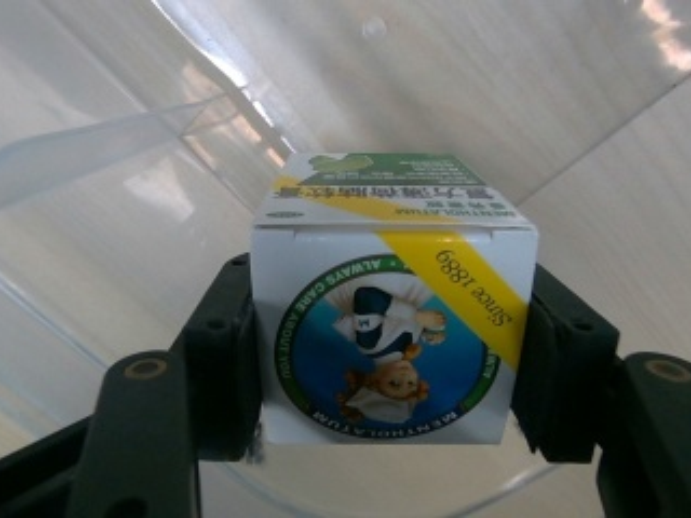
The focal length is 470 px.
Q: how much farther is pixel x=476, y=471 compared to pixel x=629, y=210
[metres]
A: approx. 0.049 metres
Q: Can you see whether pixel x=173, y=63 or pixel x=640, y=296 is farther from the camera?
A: pixel x=640, y=296
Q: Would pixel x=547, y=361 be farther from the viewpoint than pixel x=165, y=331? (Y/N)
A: N
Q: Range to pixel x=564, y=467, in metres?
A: approx. 0.203 metres
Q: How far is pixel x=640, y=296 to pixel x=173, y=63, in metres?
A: approx. 0.177 metres
